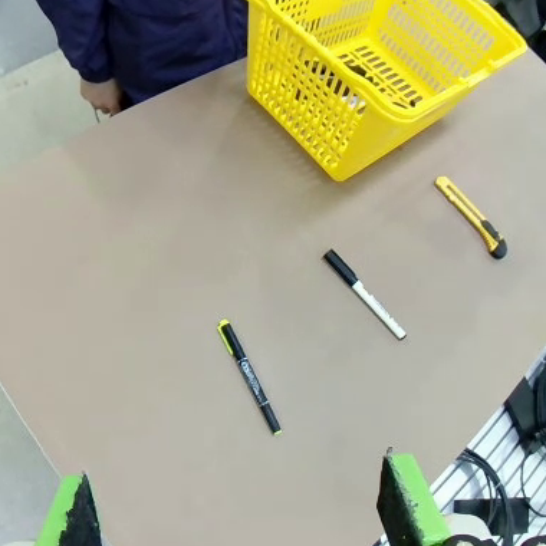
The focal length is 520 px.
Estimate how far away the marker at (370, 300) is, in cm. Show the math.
Actual size ≈ 13.9 cm
Endpoints: (326, 252), (405, 338)
Apparent size = √((405 - 326)² + (338 - 252)²) = 117 px
Distance from the camera = focal length × actual size / apparent size = 520 × 13.9 / 117 = 61.8 cm
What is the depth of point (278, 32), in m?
0.518
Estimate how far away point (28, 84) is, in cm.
172.6
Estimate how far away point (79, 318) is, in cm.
54.4
